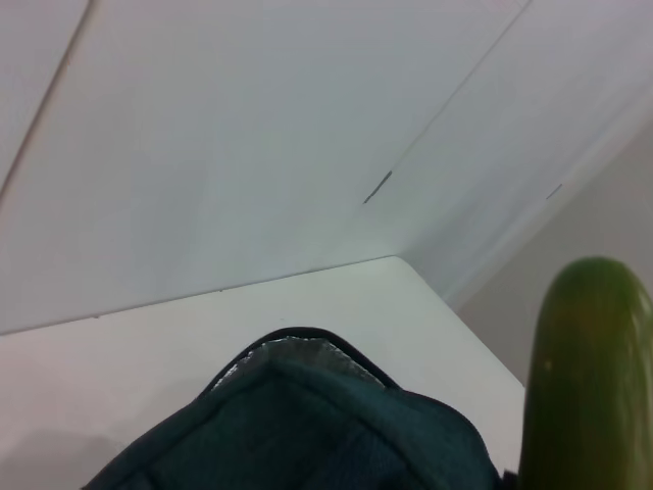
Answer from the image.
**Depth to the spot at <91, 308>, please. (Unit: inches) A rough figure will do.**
Around 17in.

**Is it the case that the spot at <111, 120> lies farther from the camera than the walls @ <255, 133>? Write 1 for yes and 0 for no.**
0

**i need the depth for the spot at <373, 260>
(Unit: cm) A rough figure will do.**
Around 80cm.

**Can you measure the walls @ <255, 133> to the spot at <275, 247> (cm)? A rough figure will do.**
Around 18cm.

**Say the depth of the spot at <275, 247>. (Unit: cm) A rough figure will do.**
Around 57cm.

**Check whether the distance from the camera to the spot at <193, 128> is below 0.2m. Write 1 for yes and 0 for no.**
0

